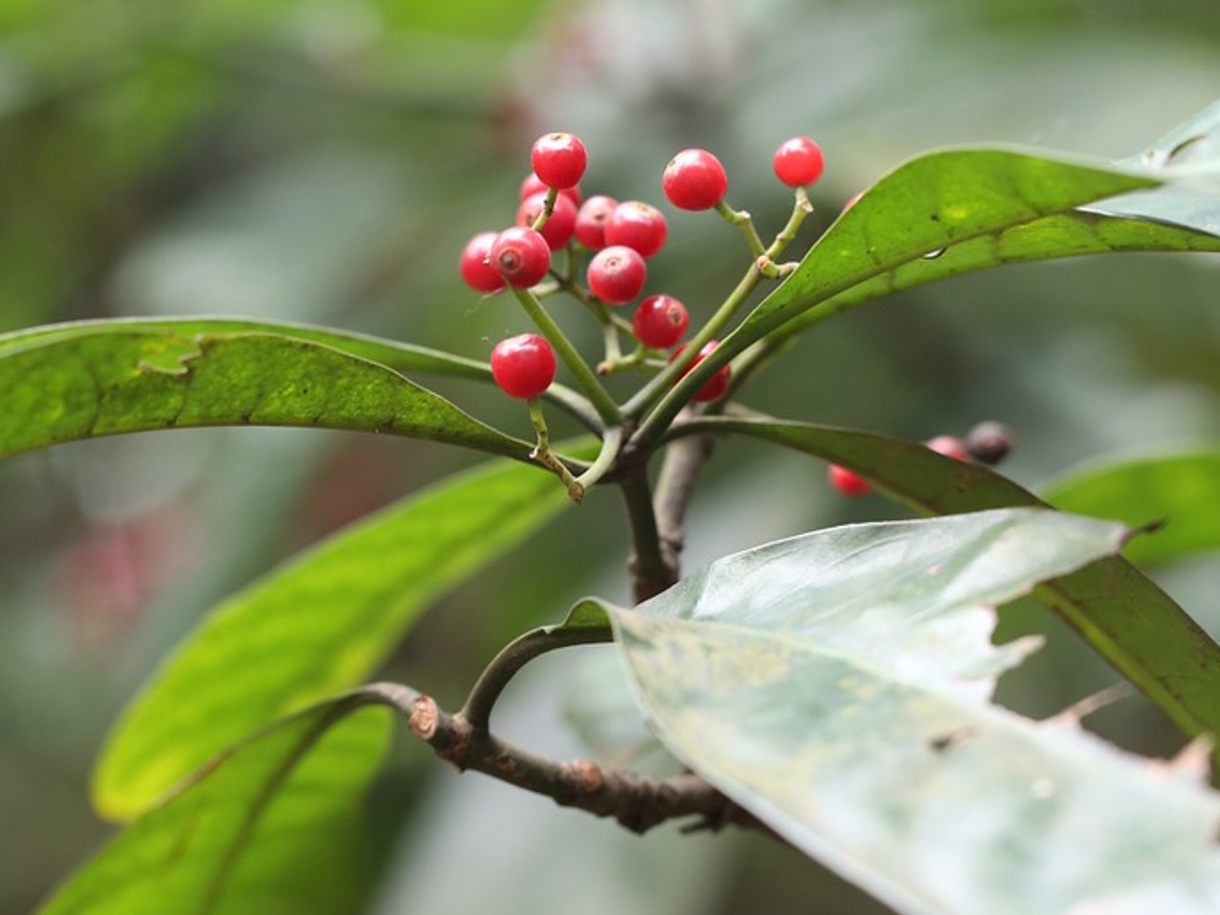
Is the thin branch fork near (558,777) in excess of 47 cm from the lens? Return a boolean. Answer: False
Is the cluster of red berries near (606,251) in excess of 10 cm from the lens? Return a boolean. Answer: True
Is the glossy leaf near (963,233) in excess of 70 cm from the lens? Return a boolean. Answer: False
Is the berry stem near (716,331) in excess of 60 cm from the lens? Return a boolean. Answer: False
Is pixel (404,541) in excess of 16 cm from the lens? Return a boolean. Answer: True
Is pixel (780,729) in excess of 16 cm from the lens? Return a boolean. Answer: True
